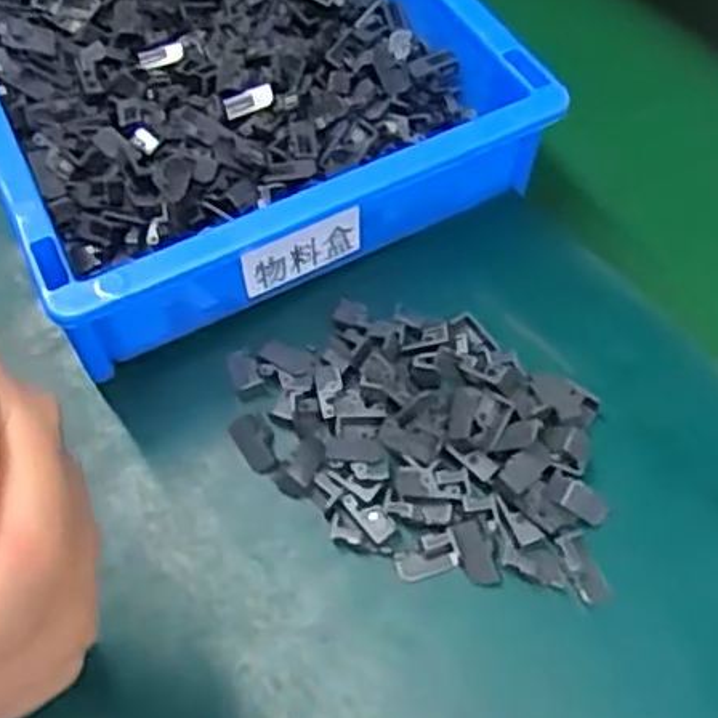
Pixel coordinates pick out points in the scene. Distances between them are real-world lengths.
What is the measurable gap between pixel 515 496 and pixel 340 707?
0.292 feet

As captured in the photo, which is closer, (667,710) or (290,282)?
(667,710)

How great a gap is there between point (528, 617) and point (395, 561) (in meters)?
0.047

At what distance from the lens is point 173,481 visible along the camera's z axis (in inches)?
13.69

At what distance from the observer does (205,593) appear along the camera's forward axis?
1.063ft

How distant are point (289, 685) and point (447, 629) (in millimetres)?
55

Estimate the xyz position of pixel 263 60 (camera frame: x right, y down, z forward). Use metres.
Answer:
(-0.043, -0.134, 0.397)

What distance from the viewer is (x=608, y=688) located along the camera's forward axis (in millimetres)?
304

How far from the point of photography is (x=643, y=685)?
0.996ft

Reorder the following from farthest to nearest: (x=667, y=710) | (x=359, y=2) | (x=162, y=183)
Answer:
1. (x=359, y=2)
2. (x=162, y=183)
3. (x=667, y=710)

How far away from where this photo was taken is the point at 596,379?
0.351 m

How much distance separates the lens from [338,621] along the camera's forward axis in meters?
0.320

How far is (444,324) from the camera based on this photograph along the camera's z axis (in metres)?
0.356

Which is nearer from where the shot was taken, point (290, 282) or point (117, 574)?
point (117, 574)

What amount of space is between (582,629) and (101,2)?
34.0 cm

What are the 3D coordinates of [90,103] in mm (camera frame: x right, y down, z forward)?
(-118, -112, 387)

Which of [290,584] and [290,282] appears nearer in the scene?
[290,584]

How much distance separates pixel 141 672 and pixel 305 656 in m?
0.054

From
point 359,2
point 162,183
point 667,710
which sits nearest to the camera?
point 667,710

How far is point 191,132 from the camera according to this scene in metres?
0.370

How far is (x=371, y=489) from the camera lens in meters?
0.329

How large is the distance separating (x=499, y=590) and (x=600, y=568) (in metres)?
0.034

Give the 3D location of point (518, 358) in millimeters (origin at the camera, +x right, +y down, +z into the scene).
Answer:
(59, -2, 351)
